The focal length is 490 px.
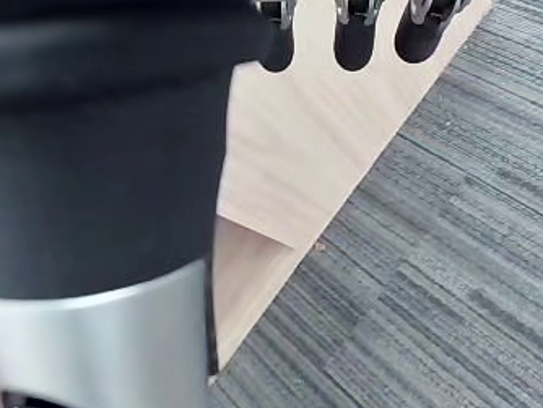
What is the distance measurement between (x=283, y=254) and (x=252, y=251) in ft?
0.139

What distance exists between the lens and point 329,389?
0.639 meters

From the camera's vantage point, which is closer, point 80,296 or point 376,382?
point 80,296

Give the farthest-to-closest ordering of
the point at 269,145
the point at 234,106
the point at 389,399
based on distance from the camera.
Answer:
the point at 389,399 → the point at 269,145 → the point at 234,106

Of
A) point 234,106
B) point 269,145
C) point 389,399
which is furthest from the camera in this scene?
point 389,399

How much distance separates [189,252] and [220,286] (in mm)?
629

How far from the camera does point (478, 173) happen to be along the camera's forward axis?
0.617 meters

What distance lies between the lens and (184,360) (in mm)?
66

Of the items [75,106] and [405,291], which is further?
[405,291]

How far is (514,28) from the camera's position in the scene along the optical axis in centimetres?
64.0

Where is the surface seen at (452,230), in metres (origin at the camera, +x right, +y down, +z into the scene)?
(0.228, 0.033, 0.616)

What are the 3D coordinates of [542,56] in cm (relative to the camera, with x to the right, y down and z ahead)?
(34.8, -19.1, 61.3)

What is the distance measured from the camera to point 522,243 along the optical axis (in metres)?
0.575

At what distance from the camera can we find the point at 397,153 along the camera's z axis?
676 mm

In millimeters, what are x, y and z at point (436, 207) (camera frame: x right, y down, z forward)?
(214, 4, 632)

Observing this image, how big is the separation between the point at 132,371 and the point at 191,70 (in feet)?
0.118

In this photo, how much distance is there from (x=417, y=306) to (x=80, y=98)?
61.6 centimetres

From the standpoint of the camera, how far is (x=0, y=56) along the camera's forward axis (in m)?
0.045

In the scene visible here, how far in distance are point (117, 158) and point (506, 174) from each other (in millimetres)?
630

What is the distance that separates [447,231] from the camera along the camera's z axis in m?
0.617

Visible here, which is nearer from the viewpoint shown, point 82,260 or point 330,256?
point 82,260

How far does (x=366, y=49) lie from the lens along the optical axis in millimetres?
192

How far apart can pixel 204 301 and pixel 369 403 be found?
605 mm
